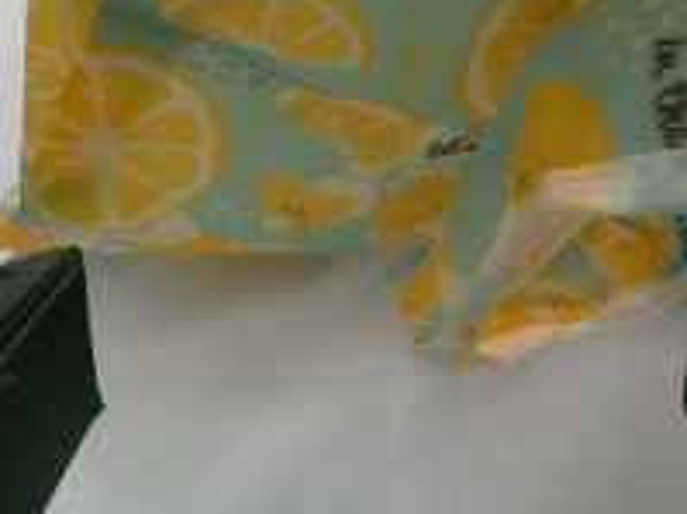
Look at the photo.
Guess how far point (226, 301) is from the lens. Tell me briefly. Point (226, 301) sits about 21.6 cm away.
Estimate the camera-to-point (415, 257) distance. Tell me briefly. I'd estimate 22.8 cm.
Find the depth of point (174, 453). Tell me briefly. 19.7 cm.
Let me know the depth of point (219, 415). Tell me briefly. It's about 20.2 cm away.
